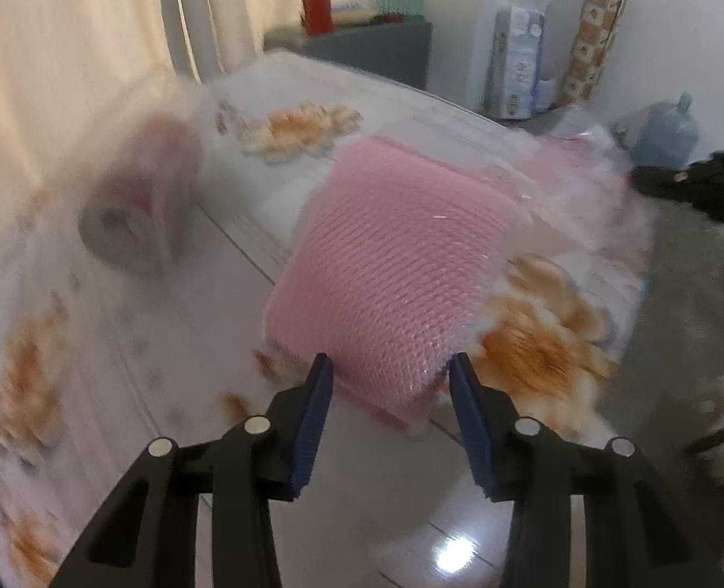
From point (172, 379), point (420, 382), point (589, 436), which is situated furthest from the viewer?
point (172, 379)

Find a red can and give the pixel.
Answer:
(141,201)

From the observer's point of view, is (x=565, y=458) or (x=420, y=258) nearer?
(x=565, y=458)

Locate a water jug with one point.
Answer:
(665, 128)

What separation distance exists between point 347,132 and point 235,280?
176mm

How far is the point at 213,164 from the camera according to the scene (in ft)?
0.88

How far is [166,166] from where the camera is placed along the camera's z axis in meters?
0.16

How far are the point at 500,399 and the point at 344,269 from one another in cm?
7.0

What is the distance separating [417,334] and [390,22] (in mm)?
1159

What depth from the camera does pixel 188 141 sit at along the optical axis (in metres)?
0.18

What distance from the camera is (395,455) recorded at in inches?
5.41

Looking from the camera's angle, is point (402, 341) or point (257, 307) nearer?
point (402, 341)

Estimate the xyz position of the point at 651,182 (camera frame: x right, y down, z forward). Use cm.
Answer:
(18.4, -7.0, 14.4)

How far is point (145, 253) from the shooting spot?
0.545ft

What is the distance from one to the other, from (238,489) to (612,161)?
26.4 cm

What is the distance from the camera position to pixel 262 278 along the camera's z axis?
196 millimetres

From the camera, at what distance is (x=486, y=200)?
0.12 metres

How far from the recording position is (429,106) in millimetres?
306

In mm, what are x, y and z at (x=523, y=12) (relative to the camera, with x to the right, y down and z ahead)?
(584, -1056, 800)

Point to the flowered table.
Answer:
(117, 353)
